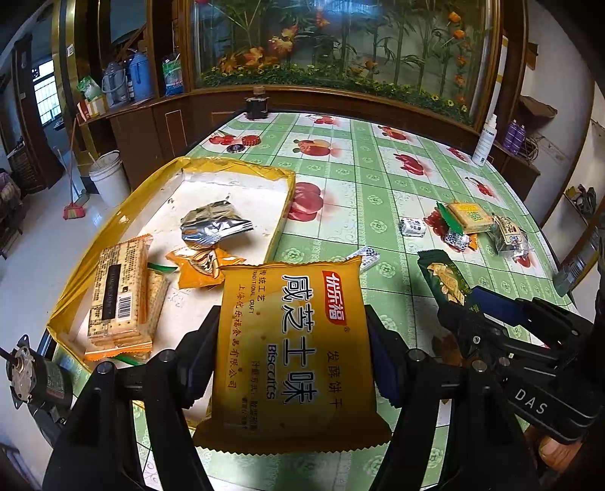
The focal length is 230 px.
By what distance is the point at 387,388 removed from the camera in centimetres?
6.8

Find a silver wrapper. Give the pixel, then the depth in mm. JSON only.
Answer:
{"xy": [212, 227], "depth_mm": 206}

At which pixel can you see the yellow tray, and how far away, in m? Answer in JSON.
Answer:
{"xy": [235, 166], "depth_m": 0.303}

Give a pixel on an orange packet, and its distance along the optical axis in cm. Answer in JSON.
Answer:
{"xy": [200, 264], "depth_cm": 20.2}

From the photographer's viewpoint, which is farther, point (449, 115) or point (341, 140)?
point (449, 115)

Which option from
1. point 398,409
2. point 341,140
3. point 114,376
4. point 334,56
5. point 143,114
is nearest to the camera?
point 114,376

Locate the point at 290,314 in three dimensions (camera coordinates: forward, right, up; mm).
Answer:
(101, 0, -29)

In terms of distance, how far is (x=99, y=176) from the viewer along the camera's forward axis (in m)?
1.254

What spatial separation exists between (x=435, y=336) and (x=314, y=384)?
16.8 cm

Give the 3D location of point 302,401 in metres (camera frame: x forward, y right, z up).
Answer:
(0.074, 0.004, -0.058)

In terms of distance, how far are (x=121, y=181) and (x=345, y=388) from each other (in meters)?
1.975

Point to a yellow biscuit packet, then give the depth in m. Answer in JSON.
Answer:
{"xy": [295, 351], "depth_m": 0.089}

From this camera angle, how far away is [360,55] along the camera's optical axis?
904mm

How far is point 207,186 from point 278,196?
4.30 inches

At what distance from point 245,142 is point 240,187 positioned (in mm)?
167

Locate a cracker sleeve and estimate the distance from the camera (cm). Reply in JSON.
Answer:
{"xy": [119, 291], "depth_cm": 15.5}

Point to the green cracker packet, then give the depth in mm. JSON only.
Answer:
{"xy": [446, 280], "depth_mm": 144}

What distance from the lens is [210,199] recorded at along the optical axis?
299 millimetres

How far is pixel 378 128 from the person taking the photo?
55.0 centimetres

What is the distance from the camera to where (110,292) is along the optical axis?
0.502ft

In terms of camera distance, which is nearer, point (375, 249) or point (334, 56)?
point (375, 249)

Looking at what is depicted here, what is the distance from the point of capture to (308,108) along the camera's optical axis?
3.644 feet

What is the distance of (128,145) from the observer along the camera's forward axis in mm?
1193
